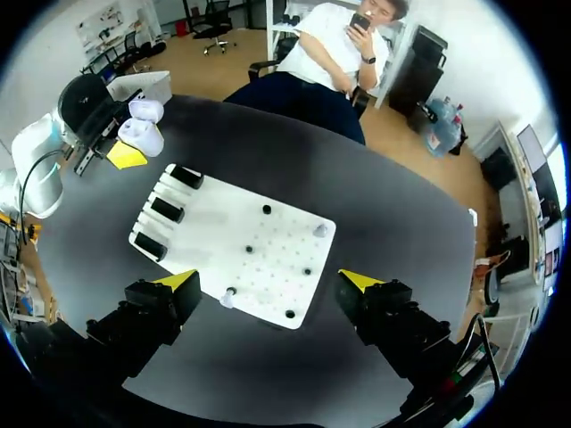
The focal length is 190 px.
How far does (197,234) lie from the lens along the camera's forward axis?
10.00 inches

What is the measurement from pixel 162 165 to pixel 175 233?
0.14 meters

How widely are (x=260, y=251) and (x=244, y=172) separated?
5.08 inches

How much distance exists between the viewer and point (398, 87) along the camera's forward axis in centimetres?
129.8

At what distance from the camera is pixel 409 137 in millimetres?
1338

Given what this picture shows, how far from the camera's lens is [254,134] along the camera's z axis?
0.33m

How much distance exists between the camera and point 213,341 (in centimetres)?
20.4

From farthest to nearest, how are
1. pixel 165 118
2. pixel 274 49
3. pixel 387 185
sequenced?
pixel 274 49, pixel 165 118, pixel 387 185

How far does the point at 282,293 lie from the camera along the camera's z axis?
22.7 centimetres

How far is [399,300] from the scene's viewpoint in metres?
0.07

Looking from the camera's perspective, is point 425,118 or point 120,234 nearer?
point 120,234

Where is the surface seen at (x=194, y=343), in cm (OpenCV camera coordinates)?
(-11.6, 19.5, 20.0)

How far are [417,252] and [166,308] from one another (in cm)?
34.8

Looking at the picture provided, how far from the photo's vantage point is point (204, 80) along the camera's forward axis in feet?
5.27

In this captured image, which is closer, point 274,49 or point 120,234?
point 120,234

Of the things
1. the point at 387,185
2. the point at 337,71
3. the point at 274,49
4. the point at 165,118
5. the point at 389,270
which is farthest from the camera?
the point at 274,49

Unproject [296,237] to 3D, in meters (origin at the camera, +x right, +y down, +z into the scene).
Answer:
(0.029, 0.040, 0.254)

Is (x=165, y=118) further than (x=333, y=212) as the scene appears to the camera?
Yes

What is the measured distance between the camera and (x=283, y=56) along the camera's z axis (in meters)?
1.42

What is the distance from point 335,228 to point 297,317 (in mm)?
134

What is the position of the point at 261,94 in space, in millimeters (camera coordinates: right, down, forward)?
(-57, -488, 702)

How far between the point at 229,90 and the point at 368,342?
1.94 meters

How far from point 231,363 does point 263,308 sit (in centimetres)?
10.2
